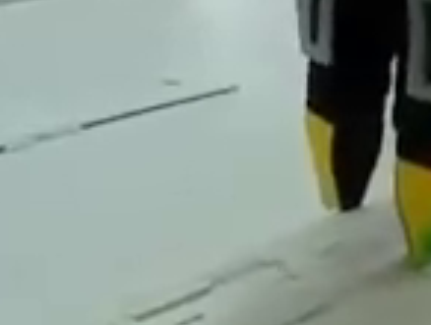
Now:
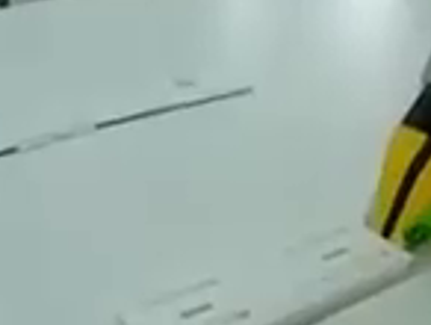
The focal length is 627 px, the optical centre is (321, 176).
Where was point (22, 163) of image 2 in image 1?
[7, 164]
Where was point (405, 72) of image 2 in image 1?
hidden
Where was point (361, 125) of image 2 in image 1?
hidden
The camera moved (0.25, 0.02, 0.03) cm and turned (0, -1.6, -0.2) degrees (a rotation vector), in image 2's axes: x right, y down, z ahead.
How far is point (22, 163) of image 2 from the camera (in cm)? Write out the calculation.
Match in image 1: (7, 164)
Lens distortion: too large to triangulate
Depth ≈ 32.7 cm
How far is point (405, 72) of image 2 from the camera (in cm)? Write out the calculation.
Match in image 1: hidden, so can't triangulate
Depth ≈ 47.4 cm
